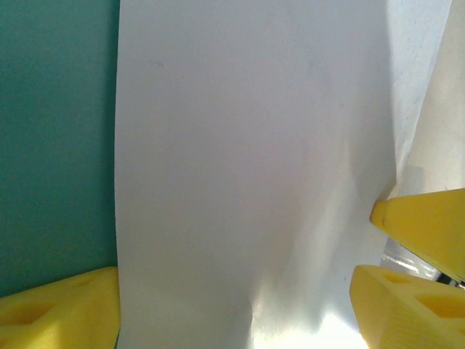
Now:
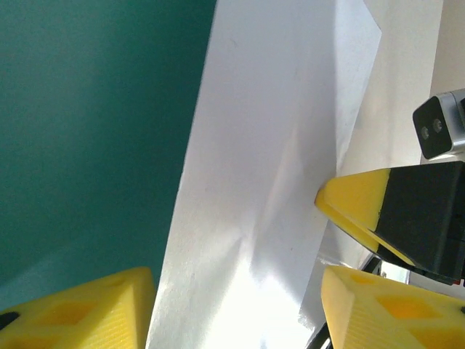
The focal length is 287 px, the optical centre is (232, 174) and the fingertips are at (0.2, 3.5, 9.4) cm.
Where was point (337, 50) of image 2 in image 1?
[392, 24]
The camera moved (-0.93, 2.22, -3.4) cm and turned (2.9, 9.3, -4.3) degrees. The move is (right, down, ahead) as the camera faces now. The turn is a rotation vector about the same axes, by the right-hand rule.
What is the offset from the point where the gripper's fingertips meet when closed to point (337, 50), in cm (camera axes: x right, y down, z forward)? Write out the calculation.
Same point in image 1: (392, 24)
Lens distortion: small
Corrected for the turn = (392, 24) rotated by (-2.9, -9.3, 4.3) degrees = (342, 62)
Parallax in y = 62 - 50 = 12 px
Pixels from centre = 62 - 174 = -112 px
Depth = (focal length · move down - pixels from centre · move ahead) / parallax = (287 · 2.22 - (-112) · (-3.4)) / 12 = (637.14 - 380.8) / 12 = 256.34 / 12 = 21.4 cm
Right of the camera = (x - centre x) · depth / focal length = (337 - 232) · 21.4 / 287 = 7.8 cm
Down from the camera = (y - centre y) · depth / focal length = (50 - 174) · 21.4 / 287 = -9.2 cm
From the fingertips = (right, down, depth) - fingertips = (7.8, -9.2, 21.4) - (0.2, 3.5, 9.4) = (7.6, -12.7, 12.0) cm
Between the fingers? no
